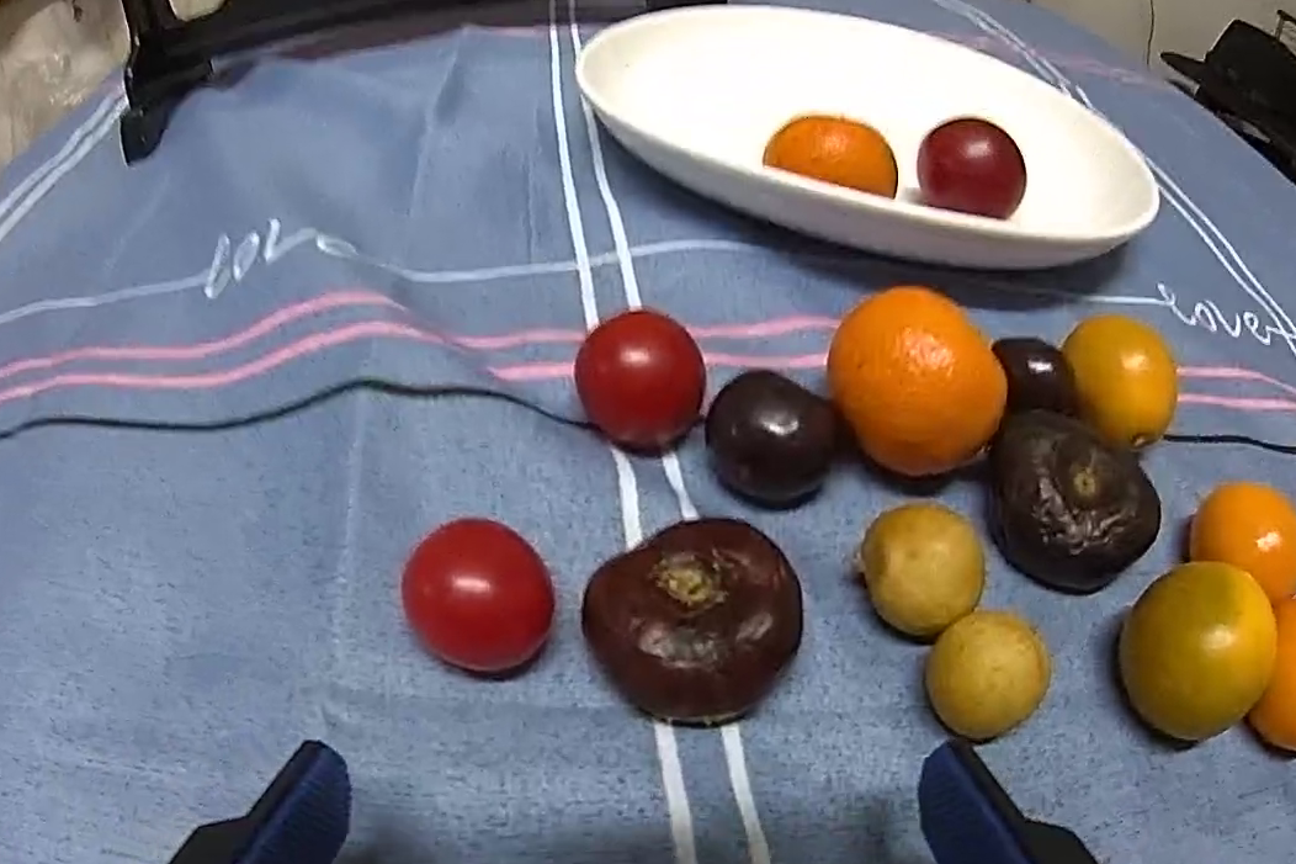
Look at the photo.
real distance the red plum located at (972, 168) to the dark purple fruit located at (695, 618):
7.7 inches
real distance the red tomato located at (479, 595) to the white oval dish located at (695, 112):
10.2 inches
estimated width of the red tomato located at (479, 595):
1.2 inches
distance camera to the red tomato located at (479, 595):
5.3 inches
the white oval dish located at (695, 112) camera range:
11.7 inches
